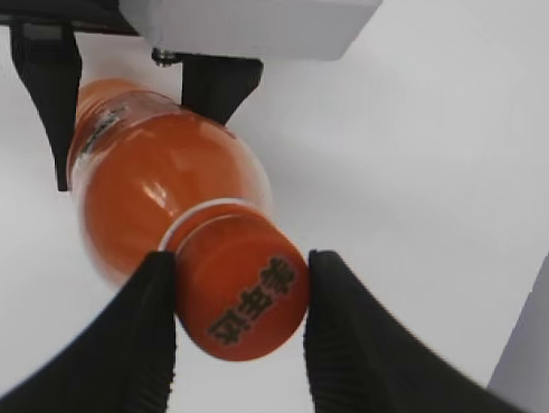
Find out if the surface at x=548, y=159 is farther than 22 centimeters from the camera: Yes
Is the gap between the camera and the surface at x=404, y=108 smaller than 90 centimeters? Yes
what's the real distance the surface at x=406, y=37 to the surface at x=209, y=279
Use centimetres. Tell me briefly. Around 32.2 centimeters, point to point.
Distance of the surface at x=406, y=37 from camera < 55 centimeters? Yes
